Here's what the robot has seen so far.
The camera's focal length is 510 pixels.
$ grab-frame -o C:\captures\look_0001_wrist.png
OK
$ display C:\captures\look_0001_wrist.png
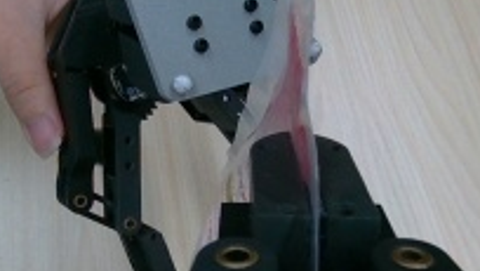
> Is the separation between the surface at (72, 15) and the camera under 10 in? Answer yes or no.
Yes
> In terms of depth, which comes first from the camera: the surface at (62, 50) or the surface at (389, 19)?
It's the surface at (62, 50).
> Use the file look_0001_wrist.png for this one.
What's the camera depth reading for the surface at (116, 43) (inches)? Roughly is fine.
Estimated at 7 in.
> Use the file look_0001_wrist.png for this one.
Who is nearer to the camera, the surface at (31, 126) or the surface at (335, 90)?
The surface at (31, 126) sits closer.
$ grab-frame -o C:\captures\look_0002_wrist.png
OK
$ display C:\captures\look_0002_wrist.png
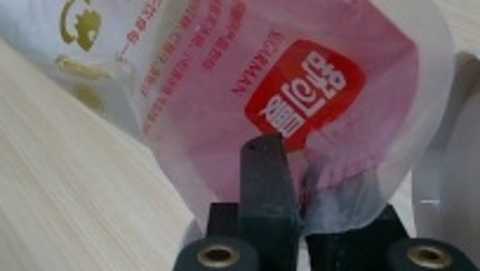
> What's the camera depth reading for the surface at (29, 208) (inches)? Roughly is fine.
13 in or so.
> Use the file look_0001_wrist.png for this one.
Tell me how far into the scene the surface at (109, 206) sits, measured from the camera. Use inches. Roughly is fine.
8 in or so.
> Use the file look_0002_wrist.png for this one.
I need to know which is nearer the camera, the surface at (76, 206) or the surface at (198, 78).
The surface at (198, 78) is in front.
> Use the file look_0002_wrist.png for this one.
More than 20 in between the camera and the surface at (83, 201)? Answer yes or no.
No
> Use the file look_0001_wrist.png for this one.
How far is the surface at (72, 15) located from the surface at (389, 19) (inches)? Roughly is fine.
About 13 in apart.
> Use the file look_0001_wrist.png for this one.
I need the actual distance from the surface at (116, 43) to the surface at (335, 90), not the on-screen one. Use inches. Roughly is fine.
My estimate is 10 in.
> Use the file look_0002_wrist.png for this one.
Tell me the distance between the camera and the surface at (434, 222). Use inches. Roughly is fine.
6 in or so.
